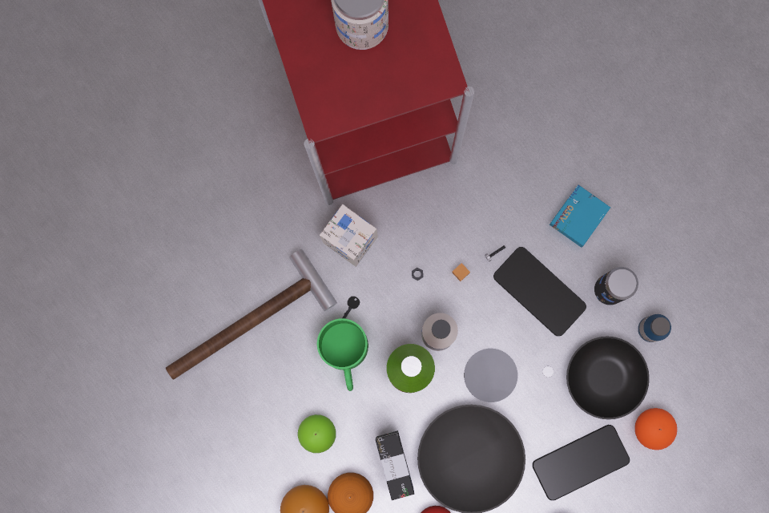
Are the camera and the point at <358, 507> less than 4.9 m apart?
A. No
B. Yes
B
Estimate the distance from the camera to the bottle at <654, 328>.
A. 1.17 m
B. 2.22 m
B
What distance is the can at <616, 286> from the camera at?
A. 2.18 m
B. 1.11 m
A
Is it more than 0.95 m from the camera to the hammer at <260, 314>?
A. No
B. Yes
B
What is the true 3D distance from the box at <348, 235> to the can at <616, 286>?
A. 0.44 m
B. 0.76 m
A
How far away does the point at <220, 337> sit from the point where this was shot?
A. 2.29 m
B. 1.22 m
A
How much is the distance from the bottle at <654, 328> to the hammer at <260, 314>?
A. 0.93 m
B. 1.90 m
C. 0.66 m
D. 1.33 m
C
